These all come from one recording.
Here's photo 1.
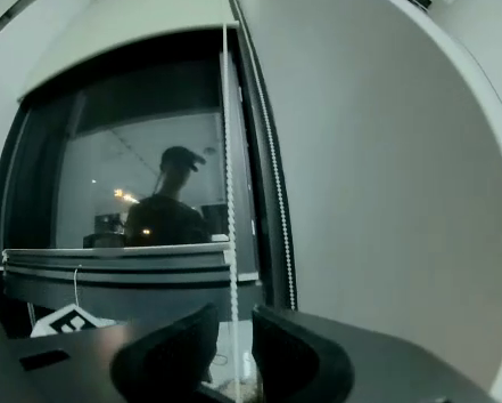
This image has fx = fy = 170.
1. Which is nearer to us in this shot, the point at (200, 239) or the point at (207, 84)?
The point at (200, 239)
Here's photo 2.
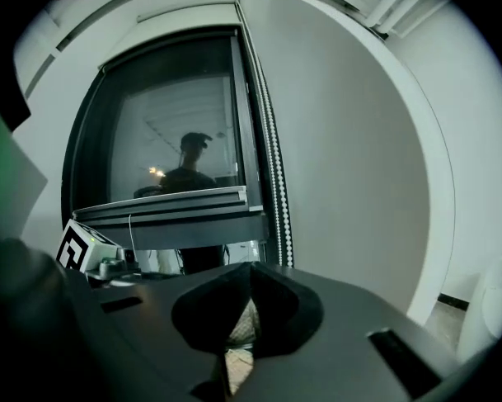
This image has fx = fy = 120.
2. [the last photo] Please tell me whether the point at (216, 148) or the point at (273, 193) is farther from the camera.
The point at (216, 148)
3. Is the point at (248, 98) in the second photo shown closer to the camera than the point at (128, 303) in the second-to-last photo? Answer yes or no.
No
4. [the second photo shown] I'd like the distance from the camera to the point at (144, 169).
278mm
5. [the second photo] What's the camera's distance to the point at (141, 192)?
273mm
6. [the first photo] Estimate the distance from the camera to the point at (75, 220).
262mm
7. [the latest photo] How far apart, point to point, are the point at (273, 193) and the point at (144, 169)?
351mm
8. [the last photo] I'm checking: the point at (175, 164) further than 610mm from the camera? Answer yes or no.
No
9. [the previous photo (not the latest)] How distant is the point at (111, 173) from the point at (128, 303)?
264mm
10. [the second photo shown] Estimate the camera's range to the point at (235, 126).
302mm
